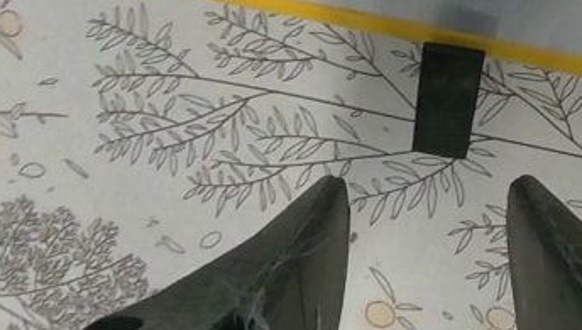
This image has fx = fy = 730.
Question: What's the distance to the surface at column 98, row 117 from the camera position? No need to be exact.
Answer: About 23 centimetres.

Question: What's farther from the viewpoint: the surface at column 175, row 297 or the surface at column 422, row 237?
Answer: I think the surface at column 422, row 237.

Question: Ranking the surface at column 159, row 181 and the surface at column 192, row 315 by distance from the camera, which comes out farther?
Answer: The farther one is the surface at column 159, row 181.

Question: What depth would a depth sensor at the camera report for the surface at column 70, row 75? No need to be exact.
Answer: Depth: 23 centimetres.

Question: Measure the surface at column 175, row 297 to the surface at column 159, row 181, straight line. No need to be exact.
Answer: Straight line: 13 centimetres.

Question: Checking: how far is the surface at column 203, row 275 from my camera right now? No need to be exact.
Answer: Close to 10 centimetres.

